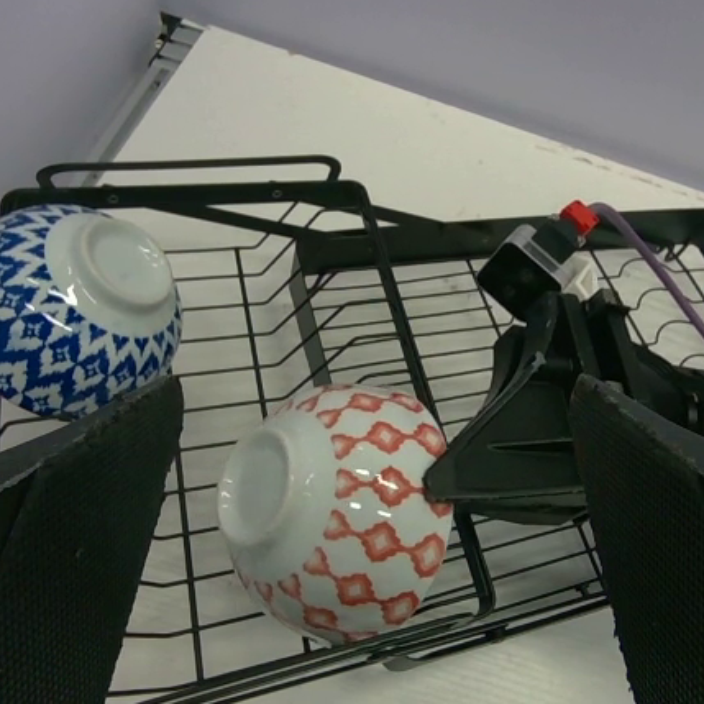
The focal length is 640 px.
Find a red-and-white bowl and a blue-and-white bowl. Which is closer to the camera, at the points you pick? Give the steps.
Red-and-white bowl: pixel (342, 511), depth ~ 24.2 cm
Blue-and-white bowl: pixel (58, 310), depth ~ 27.3 cm
Compare the depths: 24.2 < 27.3
Answer: red-and-white bowl
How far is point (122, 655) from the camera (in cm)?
34.9
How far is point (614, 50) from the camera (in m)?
0.62
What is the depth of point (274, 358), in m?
0.47
